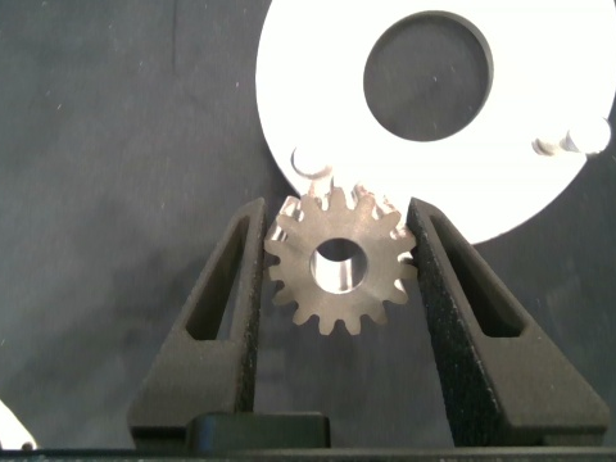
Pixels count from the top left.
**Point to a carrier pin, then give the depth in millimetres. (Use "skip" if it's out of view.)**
x=308, y=163, 143 mm

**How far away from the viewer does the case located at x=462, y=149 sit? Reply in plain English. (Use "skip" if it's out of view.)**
skip

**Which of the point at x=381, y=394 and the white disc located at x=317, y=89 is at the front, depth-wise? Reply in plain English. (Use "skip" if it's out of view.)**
In the depth comparison of the point at x=381, y=394 and the white disc located at x=317, y=89, the closer one is the white disc located at x=317, y=89.

